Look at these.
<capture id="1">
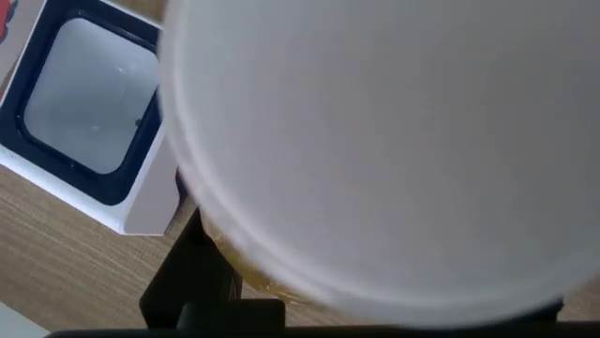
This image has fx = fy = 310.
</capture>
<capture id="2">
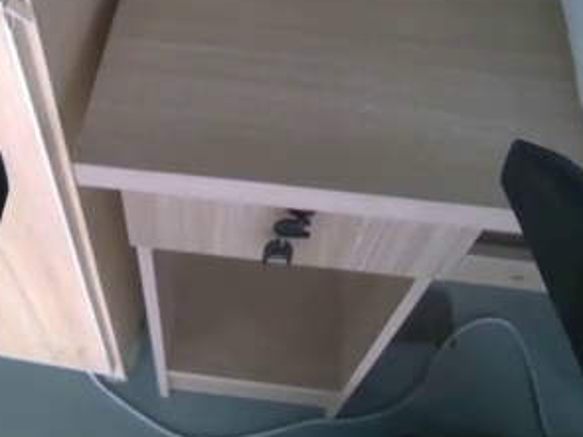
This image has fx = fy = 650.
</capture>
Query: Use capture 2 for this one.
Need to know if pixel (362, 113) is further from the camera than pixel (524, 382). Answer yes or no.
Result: no
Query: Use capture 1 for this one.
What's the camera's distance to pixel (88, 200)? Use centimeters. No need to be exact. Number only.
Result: 14
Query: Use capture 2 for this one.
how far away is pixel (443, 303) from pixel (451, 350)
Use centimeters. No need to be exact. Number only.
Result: 9
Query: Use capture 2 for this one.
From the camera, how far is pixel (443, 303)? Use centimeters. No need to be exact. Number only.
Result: 120
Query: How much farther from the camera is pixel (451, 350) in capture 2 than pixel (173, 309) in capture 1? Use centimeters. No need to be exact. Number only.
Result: 109
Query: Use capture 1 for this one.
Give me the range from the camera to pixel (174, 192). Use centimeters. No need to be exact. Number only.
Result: 17
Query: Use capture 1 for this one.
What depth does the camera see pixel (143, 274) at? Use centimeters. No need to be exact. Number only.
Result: 17
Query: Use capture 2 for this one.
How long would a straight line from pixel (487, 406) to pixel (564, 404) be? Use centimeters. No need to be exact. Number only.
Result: 13
